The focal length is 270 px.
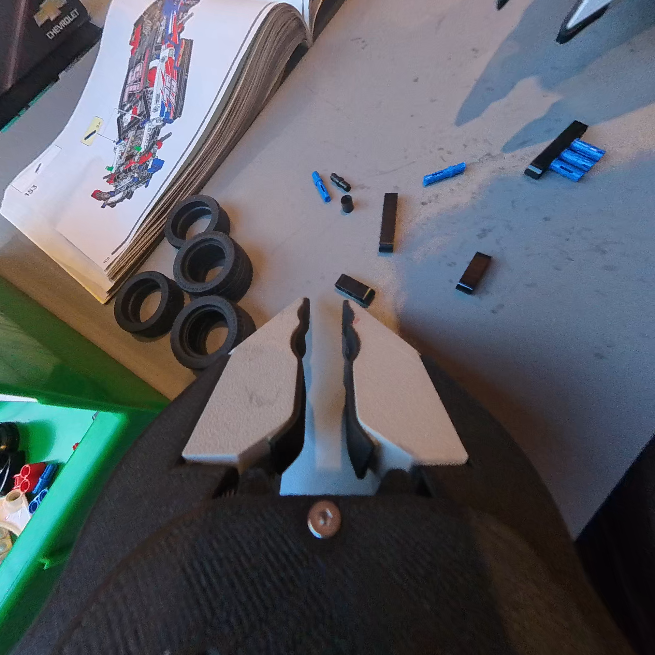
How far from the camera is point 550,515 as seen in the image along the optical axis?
0.177ft

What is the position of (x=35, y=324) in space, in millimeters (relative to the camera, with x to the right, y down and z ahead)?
(-171, -2, 161)

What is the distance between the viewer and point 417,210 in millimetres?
167

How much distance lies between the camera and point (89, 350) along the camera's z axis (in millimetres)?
170

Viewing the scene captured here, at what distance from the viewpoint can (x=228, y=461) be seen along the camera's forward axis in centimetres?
6.3

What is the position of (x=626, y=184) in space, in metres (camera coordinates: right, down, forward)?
(0.156, -0.075, 0.143)

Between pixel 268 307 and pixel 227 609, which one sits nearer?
pixel 227 609

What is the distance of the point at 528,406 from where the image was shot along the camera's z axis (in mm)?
126

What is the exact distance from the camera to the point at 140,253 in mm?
199

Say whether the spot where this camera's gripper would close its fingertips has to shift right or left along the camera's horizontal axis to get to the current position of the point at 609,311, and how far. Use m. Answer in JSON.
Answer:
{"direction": "right", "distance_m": 0.133}

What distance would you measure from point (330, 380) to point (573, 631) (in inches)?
4.61

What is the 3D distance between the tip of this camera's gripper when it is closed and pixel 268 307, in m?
0.041

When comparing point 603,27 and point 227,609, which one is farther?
point 603,27

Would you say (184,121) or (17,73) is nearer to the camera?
(184,121)

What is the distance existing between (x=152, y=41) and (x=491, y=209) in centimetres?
30.3

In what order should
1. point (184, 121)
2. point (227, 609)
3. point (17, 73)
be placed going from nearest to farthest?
point (227, 609) → point (184, 121) → point (17, 73)

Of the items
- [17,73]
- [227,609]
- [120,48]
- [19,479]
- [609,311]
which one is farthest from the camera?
[17,73]

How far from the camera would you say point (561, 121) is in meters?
0.161

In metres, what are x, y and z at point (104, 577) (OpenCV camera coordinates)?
(-0.037, 0.041, 0.046)

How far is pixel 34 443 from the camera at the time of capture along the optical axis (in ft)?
0.592

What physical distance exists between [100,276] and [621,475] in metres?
0.315

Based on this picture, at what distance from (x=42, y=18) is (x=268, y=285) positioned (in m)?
0.453

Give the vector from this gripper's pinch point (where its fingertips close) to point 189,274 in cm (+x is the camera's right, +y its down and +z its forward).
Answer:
(-8.5, -1.8, 1.8)

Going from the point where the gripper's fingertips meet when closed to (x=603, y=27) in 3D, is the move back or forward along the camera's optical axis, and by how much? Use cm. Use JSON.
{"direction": "forward", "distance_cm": 1.9}

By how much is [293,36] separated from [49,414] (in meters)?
0.327

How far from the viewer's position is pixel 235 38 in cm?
19.5

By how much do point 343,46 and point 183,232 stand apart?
0.648 feet
